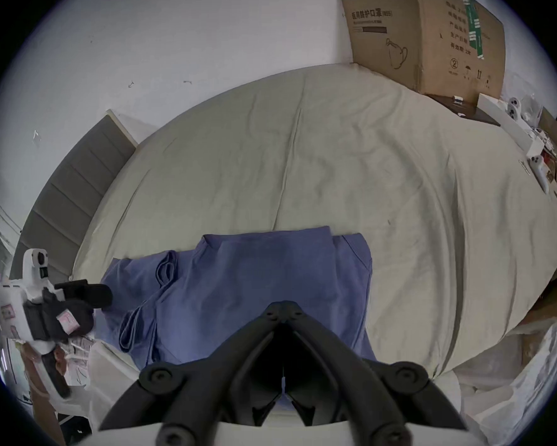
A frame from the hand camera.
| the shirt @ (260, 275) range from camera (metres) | 0.173 |
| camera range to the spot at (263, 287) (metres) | 0.164 |
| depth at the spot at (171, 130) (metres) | 0.694 |
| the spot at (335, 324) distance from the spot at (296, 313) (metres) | 0.067 |
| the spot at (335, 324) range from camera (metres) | 0.126 |
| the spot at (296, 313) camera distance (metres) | 0.085 |
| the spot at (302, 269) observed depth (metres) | 0.163 |
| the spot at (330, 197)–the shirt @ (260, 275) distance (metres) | 0.126 |
